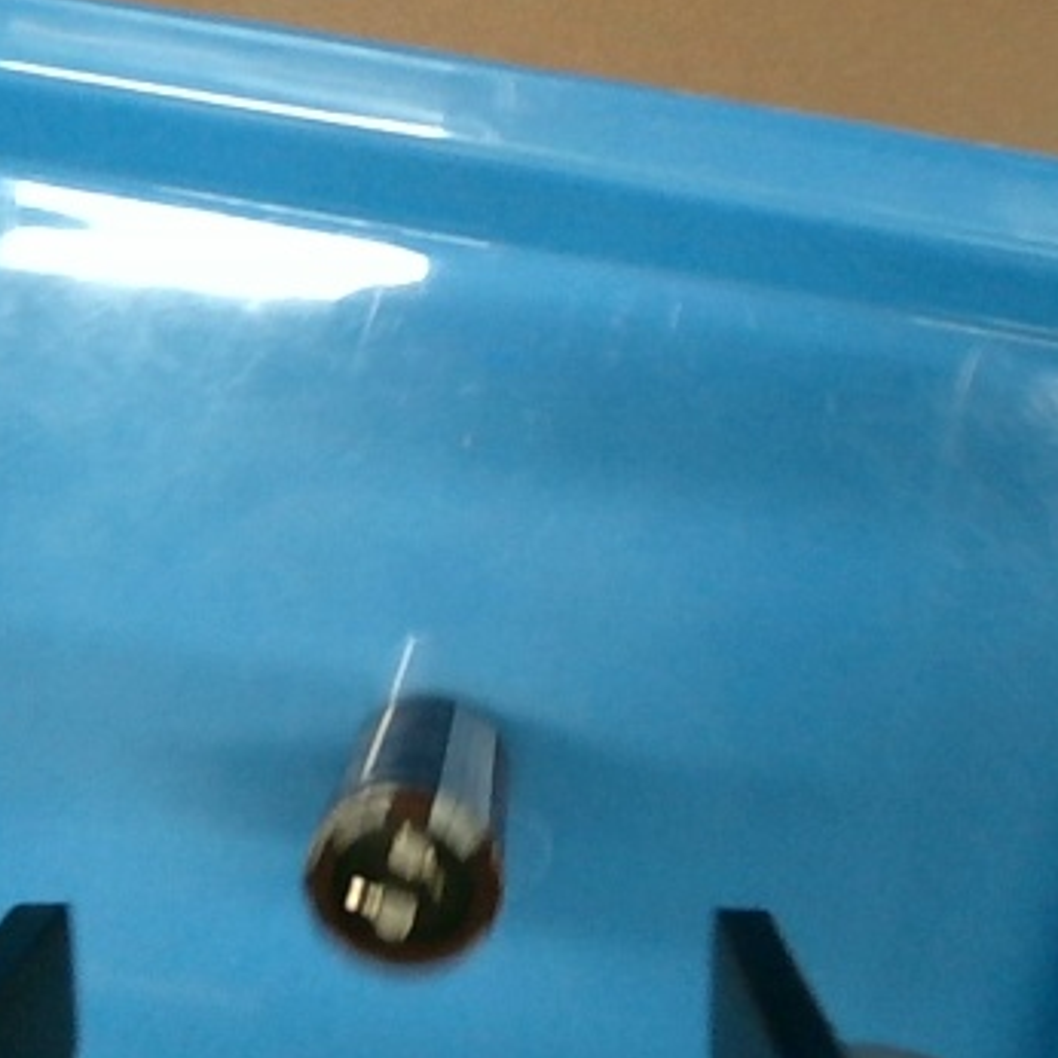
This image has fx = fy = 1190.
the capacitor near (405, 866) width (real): 2.7 centimeters
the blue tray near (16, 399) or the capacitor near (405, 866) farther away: The blue tray
